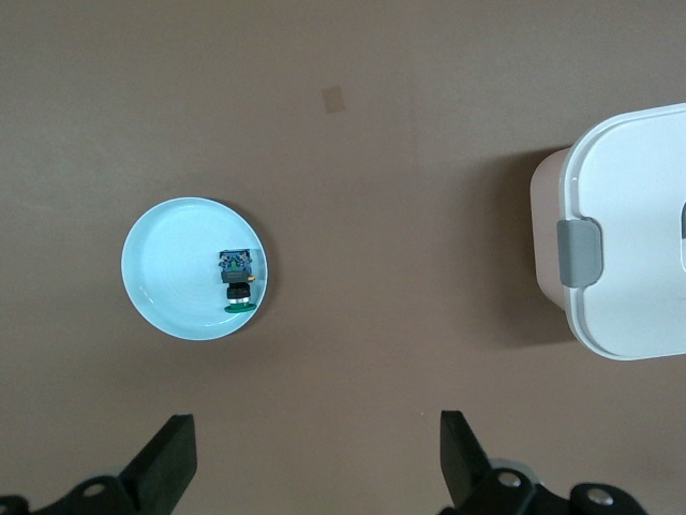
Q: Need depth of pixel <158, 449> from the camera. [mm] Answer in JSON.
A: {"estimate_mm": 123}
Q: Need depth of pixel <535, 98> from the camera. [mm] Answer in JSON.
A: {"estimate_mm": 507}
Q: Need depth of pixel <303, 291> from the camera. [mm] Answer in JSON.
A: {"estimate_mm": 548}
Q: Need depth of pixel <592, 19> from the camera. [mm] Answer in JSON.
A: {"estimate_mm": 492}
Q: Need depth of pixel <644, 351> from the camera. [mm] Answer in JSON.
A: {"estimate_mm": 402}
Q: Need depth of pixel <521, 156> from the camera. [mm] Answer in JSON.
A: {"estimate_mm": 519}
